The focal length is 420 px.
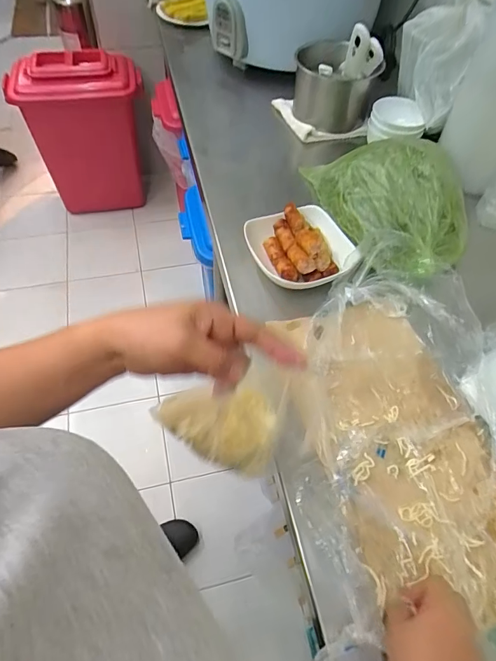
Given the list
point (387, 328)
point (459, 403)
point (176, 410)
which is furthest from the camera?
point (387, 328)

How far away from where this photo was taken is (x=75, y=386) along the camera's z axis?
343 millimetres

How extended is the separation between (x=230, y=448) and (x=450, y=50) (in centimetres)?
75.1

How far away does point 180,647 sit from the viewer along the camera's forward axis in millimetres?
177

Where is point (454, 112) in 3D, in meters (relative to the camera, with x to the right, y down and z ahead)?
(0.372, -0.392, 0.749)

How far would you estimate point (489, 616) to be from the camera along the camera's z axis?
0.401 meters

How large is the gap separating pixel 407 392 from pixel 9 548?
0.473 metres

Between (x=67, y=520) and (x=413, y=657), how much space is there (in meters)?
0.298

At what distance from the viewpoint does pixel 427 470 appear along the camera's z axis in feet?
1.567

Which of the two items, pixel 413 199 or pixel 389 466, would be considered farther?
pixel 413 199

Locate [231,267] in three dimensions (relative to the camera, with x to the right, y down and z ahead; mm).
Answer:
(-38, -146, 971)

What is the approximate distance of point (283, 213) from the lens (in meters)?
0.644

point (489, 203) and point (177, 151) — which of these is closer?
point (489, 203)

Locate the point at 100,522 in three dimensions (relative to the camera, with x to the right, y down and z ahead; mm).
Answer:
(-70, 91, 196)

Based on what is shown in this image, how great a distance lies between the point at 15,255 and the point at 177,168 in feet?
2.456

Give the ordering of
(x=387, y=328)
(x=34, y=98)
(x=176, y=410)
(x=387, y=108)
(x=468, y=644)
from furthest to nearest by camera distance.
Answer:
(x=34, y=98) > (x=387, y=108) > (x=387, y=328) > (x=176, y=410) > (x=468, y=644)

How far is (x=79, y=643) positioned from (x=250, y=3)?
1.063 m

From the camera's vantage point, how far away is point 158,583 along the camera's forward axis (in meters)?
0.195

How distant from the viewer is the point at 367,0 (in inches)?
36.09

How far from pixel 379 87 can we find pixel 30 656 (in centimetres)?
108.0

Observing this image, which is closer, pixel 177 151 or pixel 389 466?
pixel 389 466

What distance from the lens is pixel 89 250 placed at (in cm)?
177.0

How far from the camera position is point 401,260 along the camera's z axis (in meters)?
0.596
